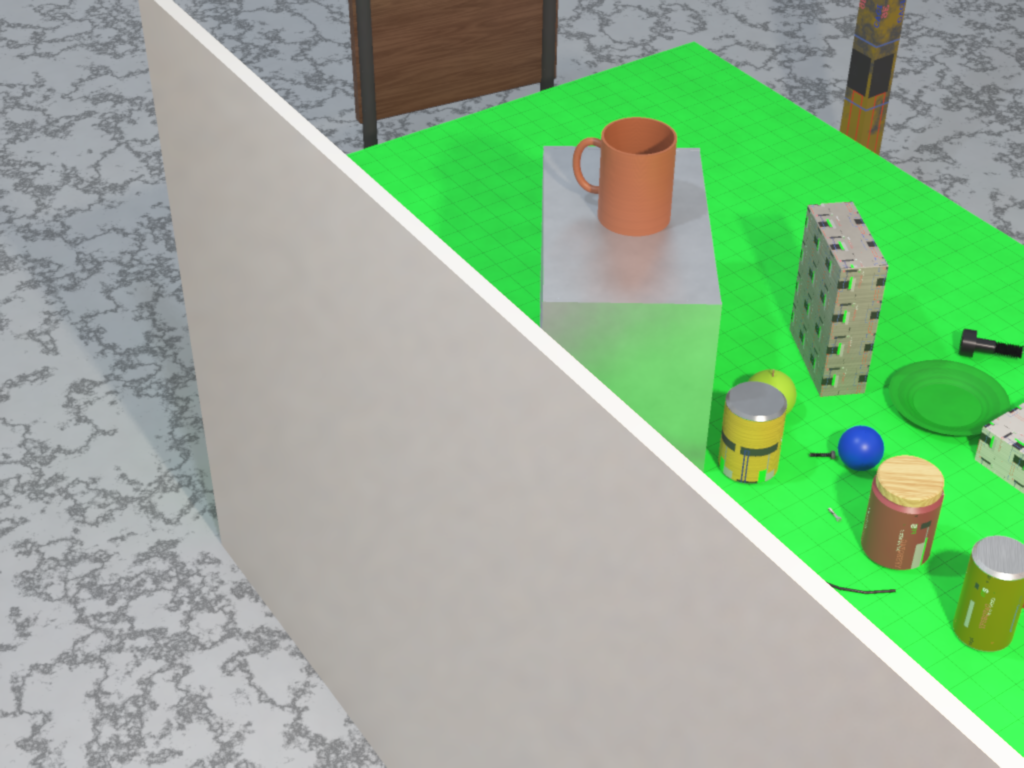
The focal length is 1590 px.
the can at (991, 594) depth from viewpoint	1.70 m
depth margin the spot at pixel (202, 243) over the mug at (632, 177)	0.49 m
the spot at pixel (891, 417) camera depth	2.07 m
